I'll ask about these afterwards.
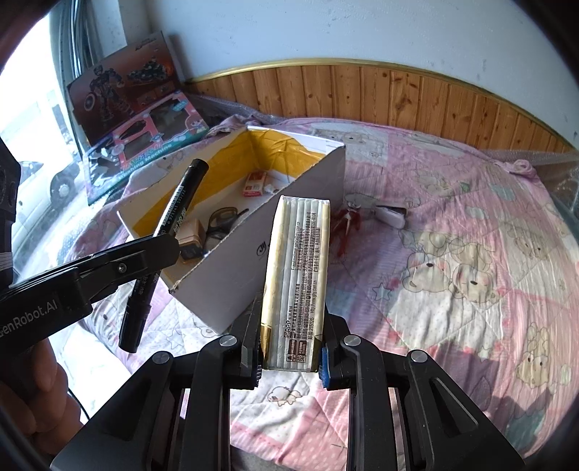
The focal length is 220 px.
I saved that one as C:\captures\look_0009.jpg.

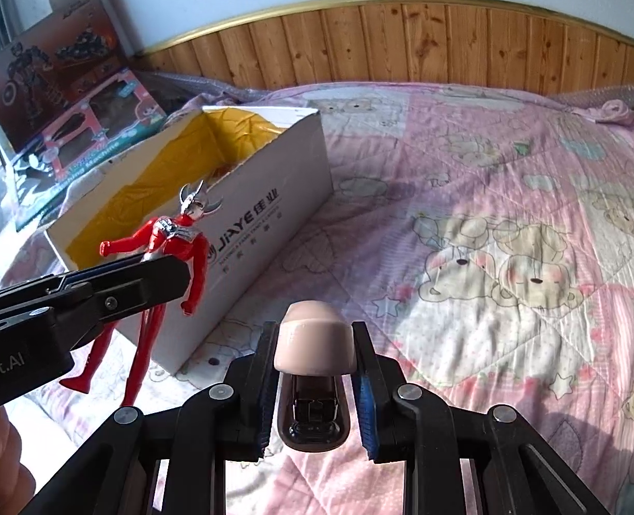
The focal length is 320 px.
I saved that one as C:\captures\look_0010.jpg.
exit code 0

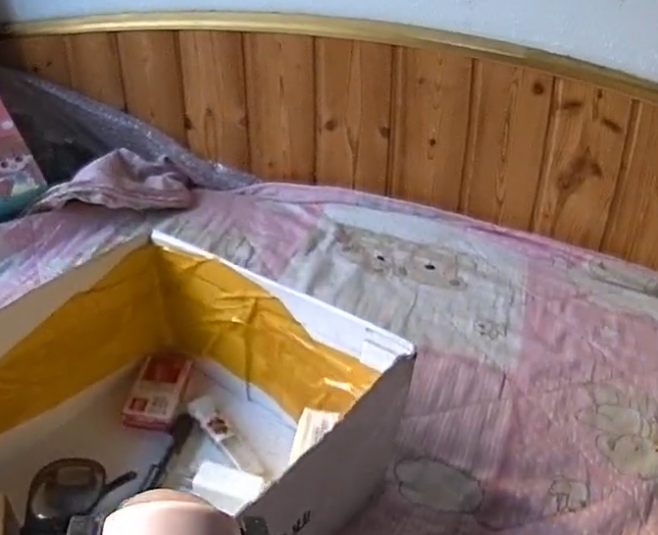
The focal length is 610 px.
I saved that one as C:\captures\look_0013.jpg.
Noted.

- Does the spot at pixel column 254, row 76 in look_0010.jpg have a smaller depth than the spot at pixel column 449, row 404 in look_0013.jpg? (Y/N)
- N.
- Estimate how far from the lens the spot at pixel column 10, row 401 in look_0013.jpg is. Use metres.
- 0.37 meters.
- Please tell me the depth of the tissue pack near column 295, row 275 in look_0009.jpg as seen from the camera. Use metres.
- 0.09 meters.
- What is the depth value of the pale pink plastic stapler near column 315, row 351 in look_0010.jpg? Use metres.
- 0.09 meters.
